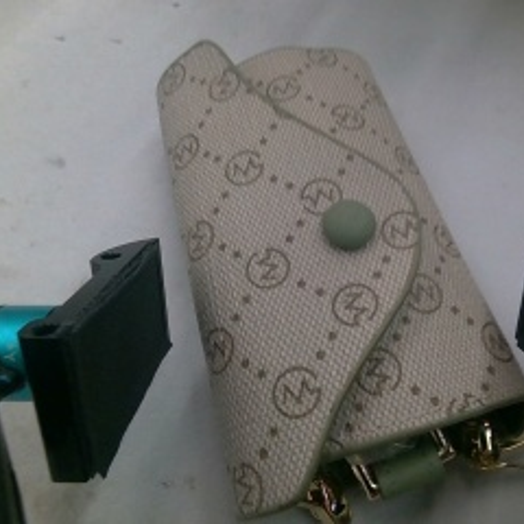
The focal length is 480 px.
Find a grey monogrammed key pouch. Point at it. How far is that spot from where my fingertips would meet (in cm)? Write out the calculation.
Where the fingertips would meet: at (341, 293), depth ≈ 11.4 cm
Grey monogrammed key pouch: at (361, 359), depth ≈ 8.1 cm
Forward = object depth − fingertip depth = 8.1 − 11.4 = -3.3 cm
Right of the fingertips ≈ 0.1 cm
Down from the fingertips ≈ 0.9 cm
Distance = √(forward² + right² + down²) = √((-3.3)² + 0.1² + 0.9²) = 3.4 cm
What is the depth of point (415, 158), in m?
0.14
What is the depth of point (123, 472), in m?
0.10
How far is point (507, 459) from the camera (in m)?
0.10
